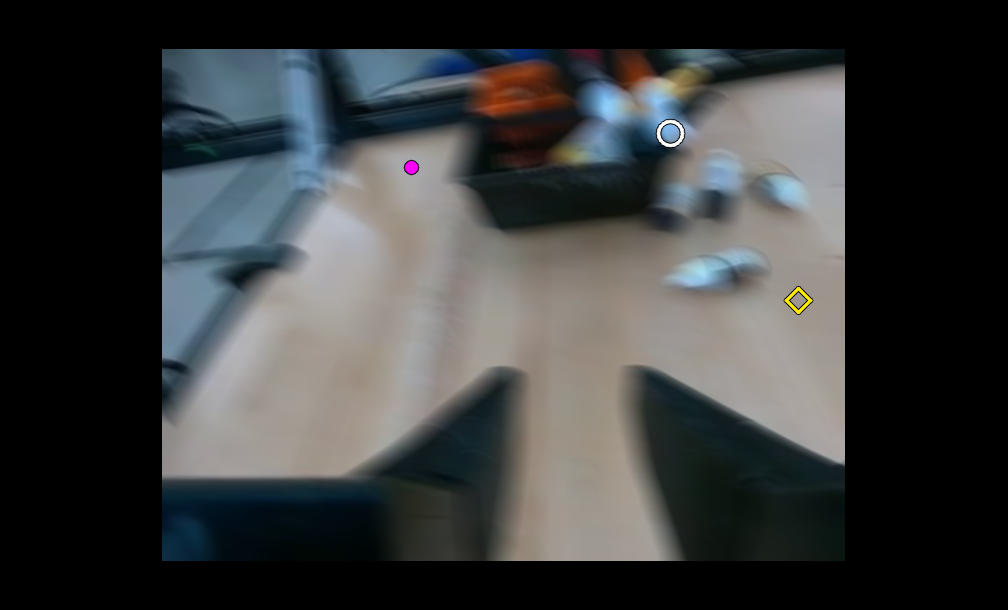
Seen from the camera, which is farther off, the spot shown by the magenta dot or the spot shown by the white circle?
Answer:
The spot shown by the magenta dot is further.
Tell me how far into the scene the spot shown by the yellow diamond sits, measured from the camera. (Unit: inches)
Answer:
Looks like 10.3 in.
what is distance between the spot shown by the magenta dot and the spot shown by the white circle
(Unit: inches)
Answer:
They're about 11.7 in apart.
